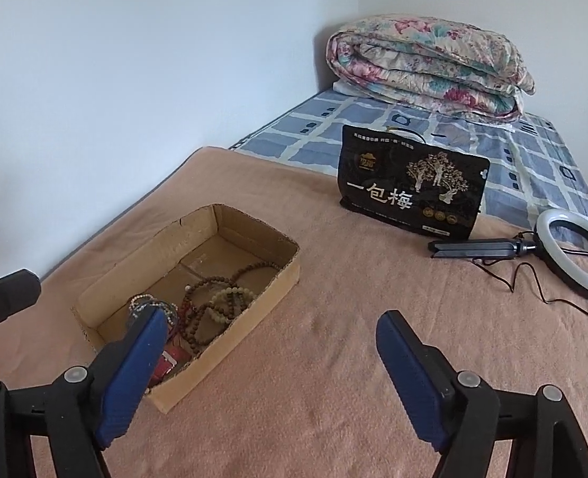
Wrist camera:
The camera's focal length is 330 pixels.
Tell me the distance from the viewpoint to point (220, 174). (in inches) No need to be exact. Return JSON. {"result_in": 25}
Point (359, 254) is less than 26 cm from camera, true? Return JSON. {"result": false}
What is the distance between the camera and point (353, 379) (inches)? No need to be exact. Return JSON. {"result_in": 13}
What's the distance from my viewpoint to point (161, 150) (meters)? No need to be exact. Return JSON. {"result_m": 0.61}
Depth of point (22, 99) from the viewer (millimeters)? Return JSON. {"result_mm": 314}
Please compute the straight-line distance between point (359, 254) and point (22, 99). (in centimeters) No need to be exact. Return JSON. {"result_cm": 56}
